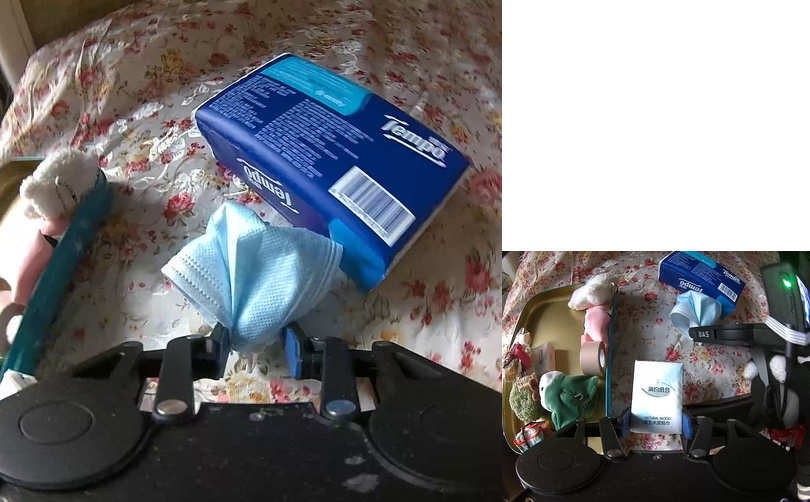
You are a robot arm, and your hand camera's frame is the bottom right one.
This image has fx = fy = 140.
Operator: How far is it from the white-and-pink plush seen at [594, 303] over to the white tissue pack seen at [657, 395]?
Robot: 6.7 inches.
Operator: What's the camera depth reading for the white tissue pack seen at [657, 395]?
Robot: 5.3 inches.
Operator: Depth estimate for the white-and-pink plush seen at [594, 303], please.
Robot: 7.3 inches.
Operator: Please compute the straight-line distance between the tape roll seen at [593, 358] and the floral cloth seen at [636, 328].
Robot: 4.3 inches.
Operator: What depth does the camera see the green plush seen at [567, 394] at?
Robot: 5.4 inches.
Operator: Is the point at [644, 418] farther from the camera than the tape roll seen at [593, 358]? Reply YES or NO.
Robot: NO.
